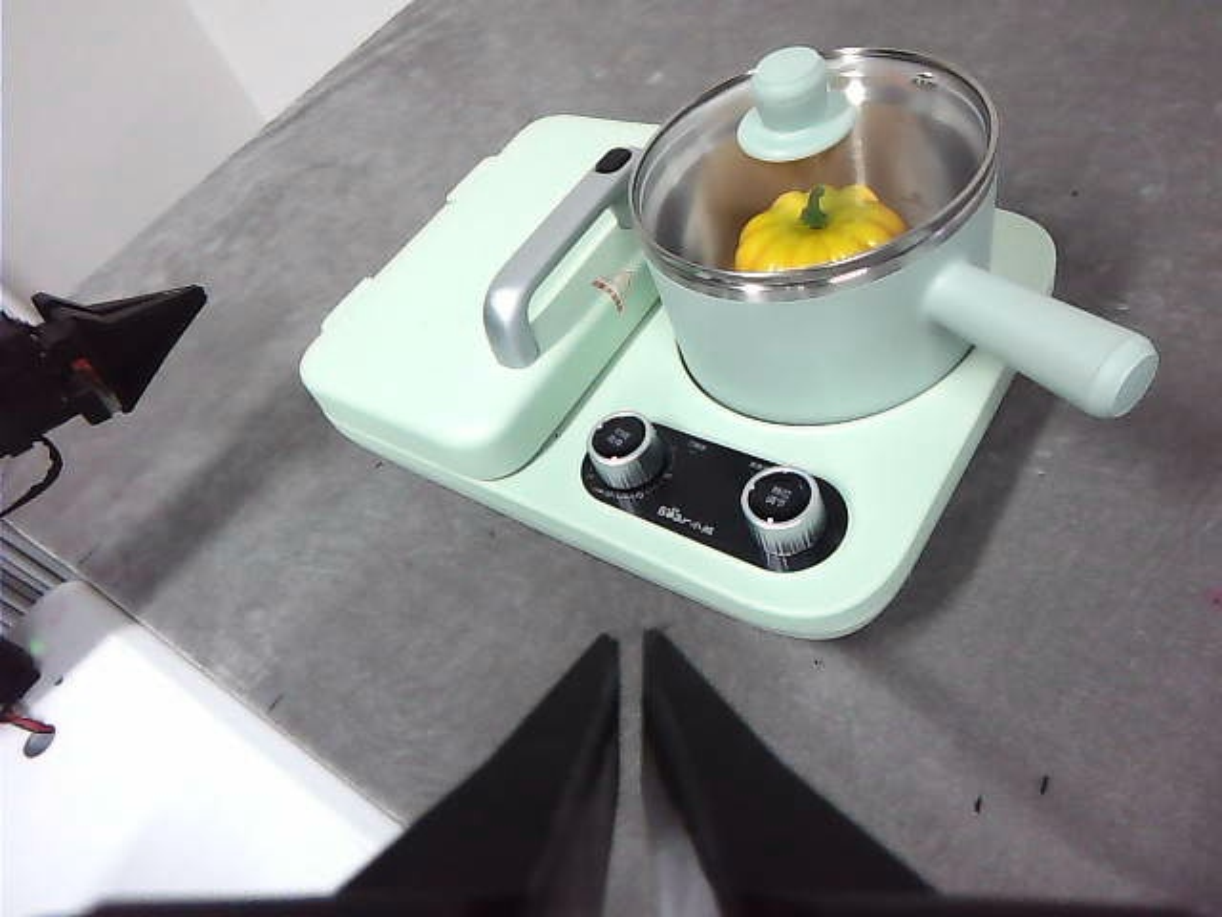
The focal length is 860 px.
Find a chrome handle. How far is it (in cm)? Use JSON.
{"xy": [600, 190], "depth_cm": 44.4}
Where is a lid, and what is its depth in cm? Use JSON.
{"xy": [892, 123], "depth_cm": 37.8}
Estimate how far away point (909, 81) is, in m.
0.38
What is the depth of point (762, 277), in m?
0.34
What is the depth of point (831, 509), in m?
0.37
